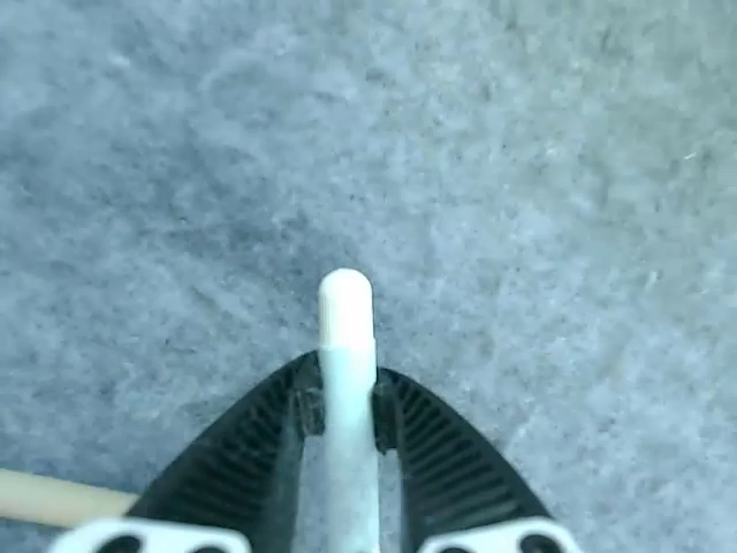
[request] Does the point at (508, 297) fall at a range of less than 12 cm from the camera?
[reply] nope
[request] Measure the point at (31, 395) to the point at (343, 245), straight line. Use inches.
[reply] 3.5 in
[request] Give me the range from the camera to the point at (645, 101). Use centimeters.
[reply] 15.1 cm
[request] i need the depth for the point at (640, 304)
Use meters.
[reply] 0.157 m
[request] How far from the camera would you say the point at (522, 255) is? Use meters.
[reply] 0.150 m
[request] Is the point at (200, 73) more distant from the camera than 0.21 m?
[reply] nope
